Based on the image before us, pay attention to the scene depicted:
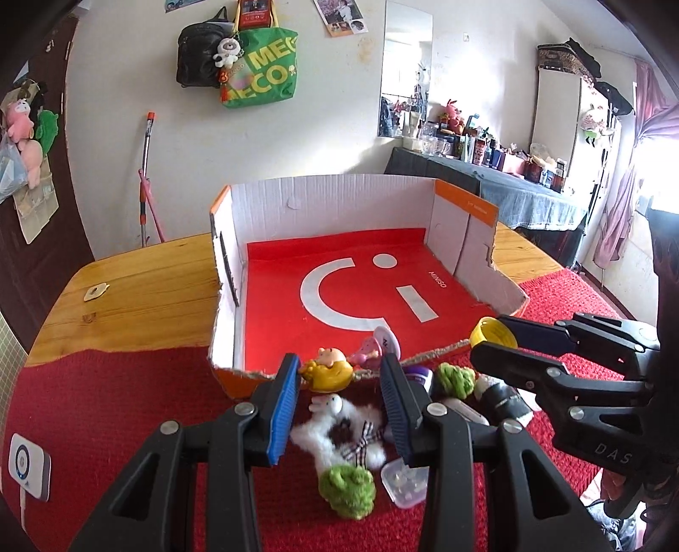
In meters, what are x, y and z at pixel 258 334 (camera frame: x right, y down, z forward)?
(-0.076, 0.038, 0.232)

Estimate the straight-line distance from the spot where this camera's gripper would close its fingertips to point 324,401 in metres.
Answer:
0.05

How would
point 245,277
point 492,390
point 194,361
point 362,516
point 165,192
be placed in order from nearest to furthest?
point 362,516 < point 492,390 < point 194,361 < point 245,277 < point 165,192

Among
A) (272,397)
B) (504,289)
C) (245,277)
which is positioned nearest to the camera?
(272,397)

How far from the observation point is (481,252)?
0.27 m

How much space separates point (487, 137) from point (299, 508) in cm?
165.5

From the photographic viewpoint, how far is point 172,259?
0.35 metres

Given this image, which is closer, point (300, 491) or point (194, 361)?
point (300, 491)

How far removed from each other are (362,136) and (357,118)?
107 millimetres

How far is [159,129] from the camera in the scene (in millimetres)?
842

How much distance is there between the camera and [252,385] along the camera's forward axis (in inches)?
6.42

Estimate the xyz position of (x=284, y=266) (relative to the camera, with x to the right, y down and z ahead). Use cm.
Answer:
(-7.2, -3.4, 32.5)

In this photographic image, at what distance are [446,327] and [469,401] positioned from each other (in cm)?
8.2

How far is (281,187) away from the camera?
29.1 cm

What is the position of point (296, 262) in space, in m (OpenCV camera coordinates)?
(-0.057, -0.040, 0.334)

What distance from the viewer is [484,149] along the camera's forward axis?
1.09 m

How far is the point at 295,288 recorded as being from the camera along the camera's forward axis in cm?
29.2

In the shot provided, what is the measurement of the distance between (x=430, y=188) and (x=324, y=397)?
303 mm

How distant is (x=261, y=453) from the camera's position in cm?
6.4

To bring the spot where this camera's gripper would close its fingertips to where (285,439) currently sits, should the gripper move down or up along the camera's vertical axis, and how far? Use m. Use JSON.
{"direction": "down", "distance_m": 0.018}

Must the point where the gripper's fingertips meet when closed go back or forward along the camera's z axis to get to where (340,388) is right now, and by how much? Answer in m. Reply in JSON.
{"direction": "back", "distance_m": 0.022}

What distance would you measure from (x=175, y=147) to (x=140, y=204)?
1.061 feet

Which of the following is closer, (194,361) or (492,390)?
(492,390)

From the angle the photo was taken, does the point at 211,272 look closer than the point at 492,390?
No

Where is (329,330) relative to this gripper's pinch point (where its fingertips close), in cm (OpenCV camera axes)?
(-1.0, -0.1, 11.0)

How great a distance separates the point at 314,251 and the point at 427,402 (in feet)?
0.94

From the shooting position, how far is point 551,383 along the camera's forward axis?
79 mm
